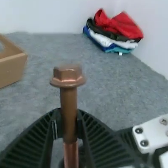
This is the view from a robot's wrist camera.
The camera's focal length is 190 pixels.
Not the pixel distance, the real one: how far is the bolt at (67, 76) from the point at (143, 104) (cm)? 37.3
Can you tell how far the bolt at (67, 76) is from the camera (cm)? 11.2
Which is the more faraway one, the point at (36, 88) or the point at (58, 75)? point at (36, 88)
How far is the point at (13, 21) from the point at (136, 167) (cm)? 50.9
